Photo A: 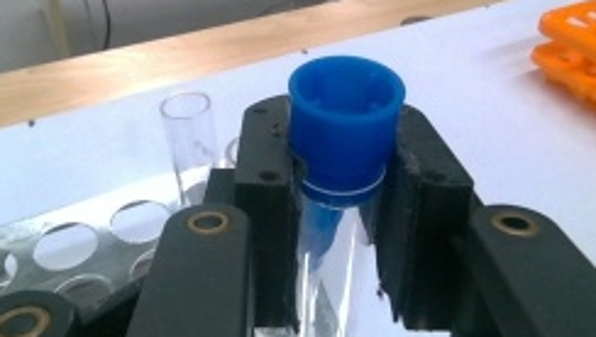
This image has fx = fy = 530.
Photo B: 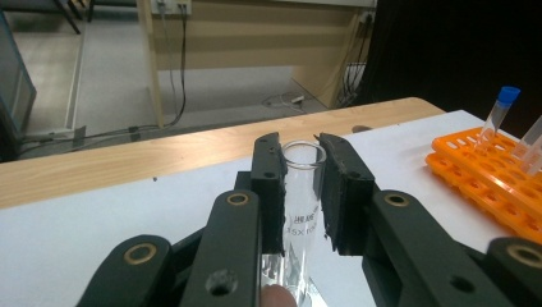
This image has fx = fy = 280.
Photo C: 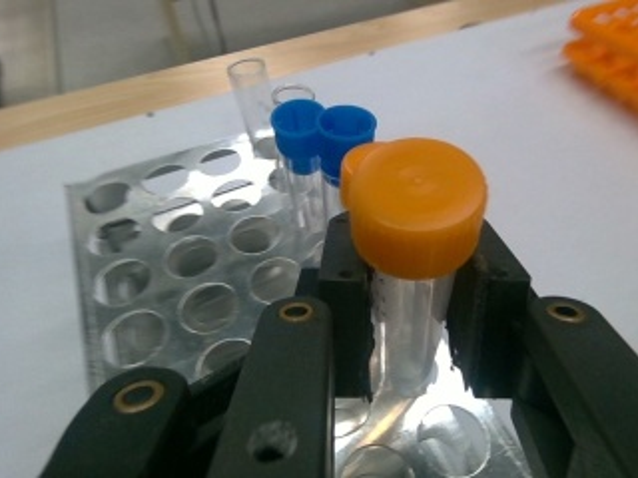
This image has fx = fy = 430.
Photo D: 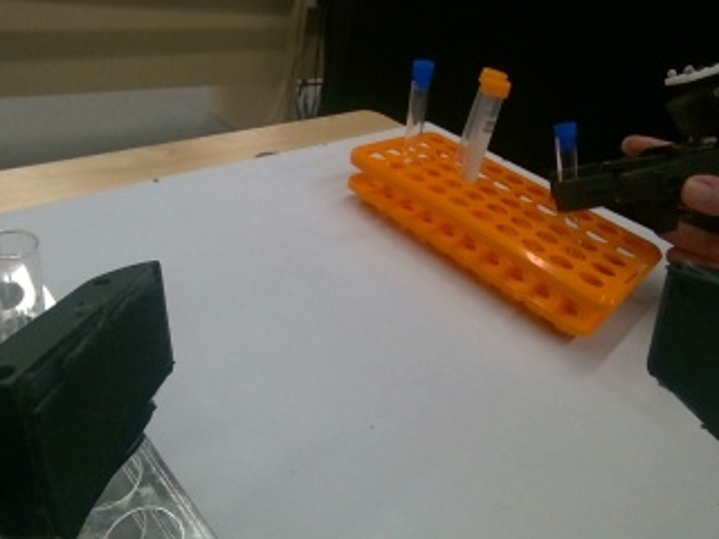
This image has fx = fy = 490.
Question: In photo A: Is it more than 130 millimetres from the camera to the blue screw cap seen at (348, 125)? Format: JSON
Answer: {"answer": false}

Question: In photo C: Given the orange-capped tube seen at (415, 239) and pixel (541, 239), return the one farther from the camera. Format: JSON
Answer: {"answer": "pixel (541, 239)"}

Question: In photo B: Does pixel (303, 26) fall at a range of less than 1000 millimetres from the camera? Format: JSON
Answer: {"answer": false}

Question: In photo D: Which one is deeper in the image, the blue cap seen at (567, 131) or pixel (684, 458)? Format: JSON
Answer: {"answer": "blue cap seen at (567, 131)"}

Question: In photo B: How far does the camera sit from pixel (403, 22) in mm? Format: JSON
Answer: {"answer_mm": 1269}

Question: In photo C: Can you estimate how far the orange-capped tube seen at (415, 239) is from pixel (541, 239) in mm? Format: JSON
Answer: {"answer_mm": 207}

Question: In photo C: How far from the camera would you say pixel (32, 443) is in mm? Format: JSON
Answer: {"answer_mm": 194}

